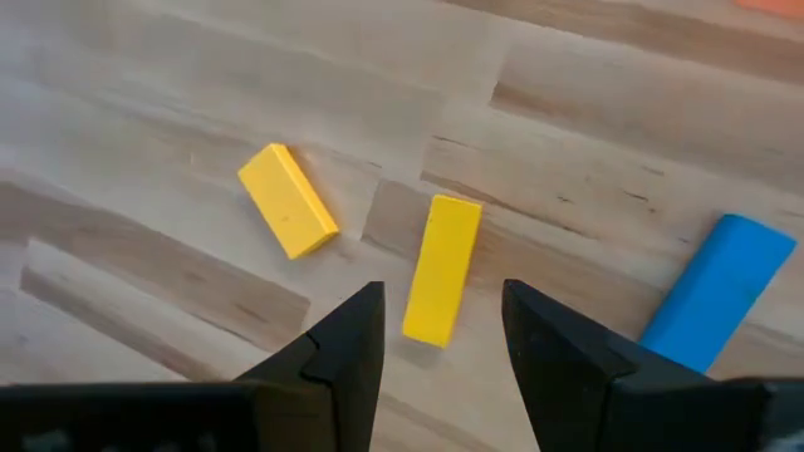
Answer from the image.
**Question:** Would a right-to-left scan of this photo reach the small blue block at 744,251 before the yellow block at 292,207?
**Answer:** Yes

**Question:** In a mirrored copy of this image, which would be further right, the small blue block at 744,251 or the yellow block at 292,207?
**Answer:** The yellow block

